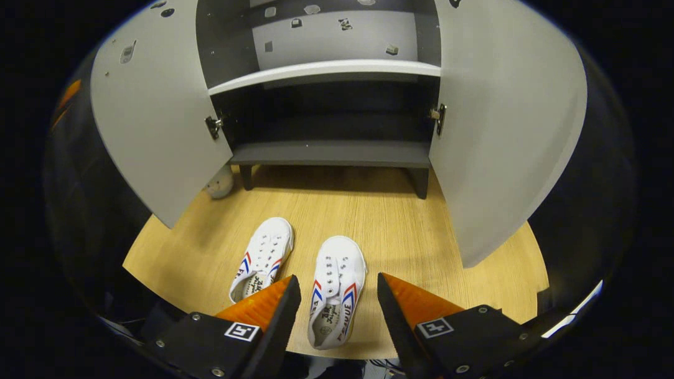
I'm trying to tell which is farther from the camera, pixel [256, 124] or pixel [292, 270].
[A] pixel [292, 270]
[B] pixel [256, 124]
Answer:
B
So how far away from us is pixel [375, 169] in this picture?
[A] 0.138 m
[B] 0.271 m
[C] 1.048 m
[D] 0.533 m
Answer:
D
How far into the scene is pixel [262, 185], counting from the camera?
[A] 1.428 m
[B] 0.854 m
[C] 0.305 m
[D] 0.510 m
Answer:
D
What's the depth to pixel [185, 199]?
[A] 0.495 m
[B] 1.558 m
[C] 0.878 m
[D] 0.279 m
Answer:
D
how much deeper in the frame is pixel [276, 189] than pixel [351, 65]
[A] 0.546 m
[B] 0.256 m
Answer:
B
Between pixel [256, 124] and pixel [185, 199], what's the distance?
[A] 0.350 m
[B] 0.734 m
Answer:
A
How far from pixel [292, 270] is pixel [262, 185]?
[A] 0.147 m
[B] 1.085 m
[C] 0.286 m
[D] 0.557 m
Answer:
C
